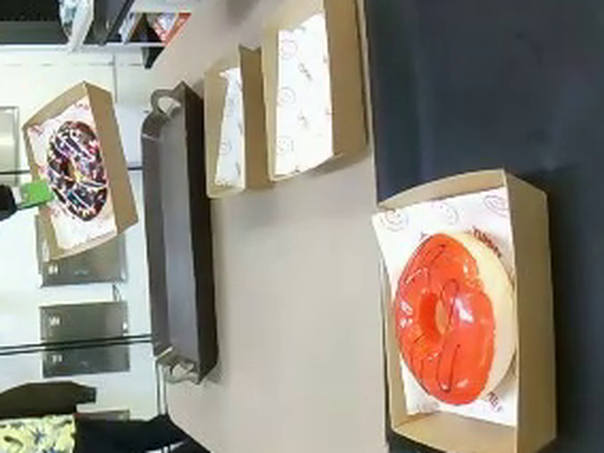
[request] Order the donut box located at 71,137 and the red donut located at 454,290 by distance to the camera: which is closest?
[reply] the red donut
[request] From the image, estimate how long the donut box located at 71,137 really is. Round it.
[reply] 6 in
